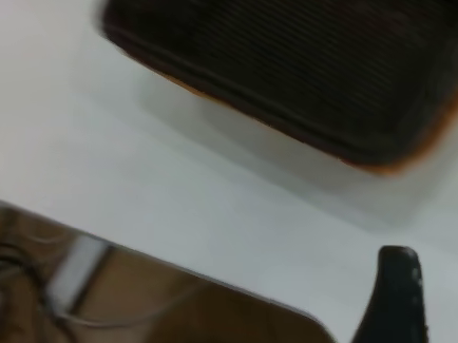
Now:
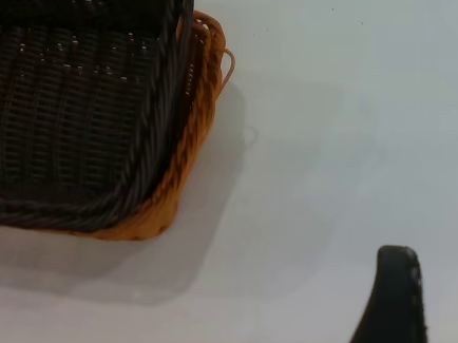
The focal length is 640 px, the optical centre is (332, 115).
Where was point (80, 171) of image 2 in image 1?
[341, 100]
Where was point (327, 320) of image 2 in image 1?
out of view
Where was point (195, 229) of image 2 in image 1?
[422, 181]
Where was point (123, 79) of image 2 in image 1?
[396, 29]
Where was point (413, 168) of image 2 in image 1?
out of view
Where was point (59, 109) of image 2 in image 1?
[336, 40]
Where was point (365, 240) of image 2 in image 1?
out of view
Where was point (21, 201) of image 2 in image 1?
[307, 117]
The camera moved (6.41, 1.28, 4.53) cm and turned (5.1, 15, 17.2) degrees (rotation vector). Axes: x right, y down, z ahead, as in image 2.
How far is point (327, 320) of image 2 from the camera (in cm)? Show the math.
In image 1: out of view, so can't triangulate
Depth ≈ 47.6 cm
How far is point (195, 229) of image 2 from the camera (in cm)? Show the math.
In image 1: (422, 181)
Lens distortion: small
Corrected for the turn = (422, 181) rotated by (-5.1, -15, -17.2) degrees = (280, 233)
Shift in x = 280 - 195 = 85 px
Pixels from centre = 280 - 332 = -52 px
Depth = (focal length × move right - pixels from centre × move ahead) / shift = (640 × 6.41 - (-52) × 4.53) / 85 = (4102.4 - (-235.56)) / 85 = 4337.96 / 85 = 51.0 cm
